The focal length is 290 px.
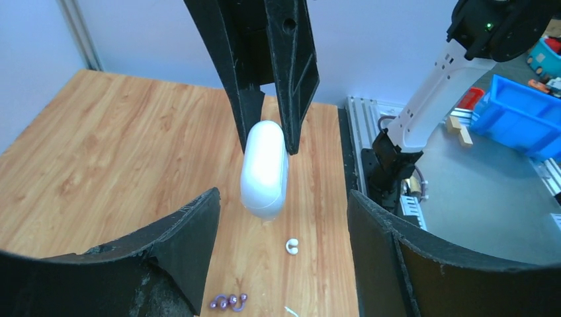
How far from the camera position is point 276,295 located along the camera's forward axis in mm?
473

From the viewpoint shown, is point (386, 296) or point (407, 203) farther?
point (407, 203)

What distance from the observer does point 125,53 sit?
2.525 ft

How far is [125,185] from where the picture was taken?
0.558 metres

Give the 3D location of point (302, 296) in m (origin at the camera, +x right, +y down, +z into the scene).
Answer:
(0.027, 0.227, 0.478)

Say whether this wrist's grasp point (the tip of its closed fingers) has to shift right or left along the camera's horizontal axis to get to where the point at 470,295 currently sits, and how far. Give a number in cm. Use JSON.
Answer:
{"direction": "right", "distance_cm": 3.5}

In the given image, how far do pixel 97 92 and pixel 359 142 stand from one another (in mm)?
675

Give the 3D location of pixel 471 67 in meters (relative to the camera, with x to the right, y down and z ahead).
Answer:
(0.256, -0.130, 0.390)

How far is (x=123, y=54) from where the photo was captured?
0.772 m

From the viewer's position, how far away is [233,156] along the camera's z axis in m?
0.646

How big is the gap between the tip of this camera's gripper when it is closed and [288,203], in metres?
0.445

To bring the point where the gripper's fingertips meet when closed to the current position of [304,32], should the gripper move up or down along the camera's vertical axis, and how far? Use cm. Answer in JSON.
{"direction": "up", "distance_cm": 10.7}

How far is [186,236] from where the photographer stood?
0.097 meters

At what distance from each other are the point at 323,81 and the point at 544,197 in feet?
2.082

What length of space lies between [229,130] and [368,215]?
24.30 inches

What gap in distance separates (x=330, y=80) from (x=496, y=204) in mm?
518

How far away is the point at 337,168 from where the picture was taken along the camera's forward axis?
66.9 cm

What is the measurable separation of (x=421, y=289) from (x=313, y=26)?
728mm

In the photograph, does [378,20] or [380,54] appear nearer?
[378,20]

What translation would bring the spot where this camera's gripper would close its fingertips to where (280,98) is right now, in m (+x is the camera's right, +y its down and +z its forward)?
(-0.002, -0.058, 0.036)

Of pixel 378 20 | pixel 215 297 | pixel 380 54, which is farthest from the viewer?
pixel 380 54

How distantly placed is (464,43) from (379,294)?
0.413 meters

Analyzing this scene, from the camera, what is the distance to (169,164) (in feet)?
1.989

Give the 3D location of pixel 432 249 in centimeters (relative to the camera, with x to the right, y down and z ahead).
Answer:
(3.9, 2.4, 7.6)

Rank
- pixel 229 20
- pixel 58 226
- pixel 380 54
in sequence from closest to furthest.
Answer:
pixel 229 20 → pixel 58 226 → pixel 380 54

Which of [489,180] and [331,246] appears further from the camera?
[489,180]

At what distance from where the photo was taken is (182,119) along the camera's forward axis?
0.695m
